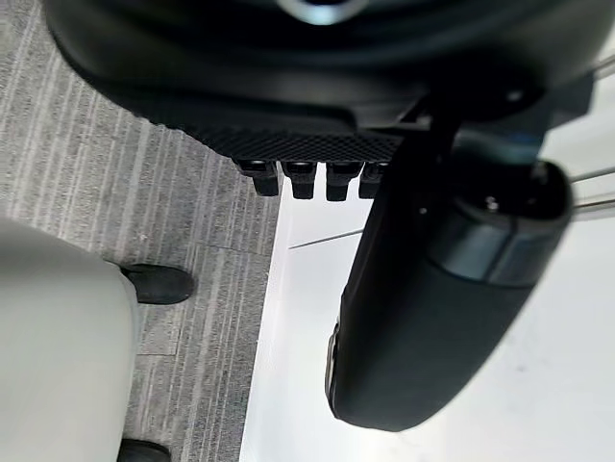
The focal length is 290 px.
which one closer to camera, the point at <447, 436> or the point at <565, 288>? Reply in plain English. The point at <565, 288> is closer.
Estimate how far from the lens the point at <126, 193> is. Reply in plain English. 534 mm from the camera.
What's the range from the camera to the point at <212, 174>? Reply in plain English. Roughly 589 mm from the viewpoint.
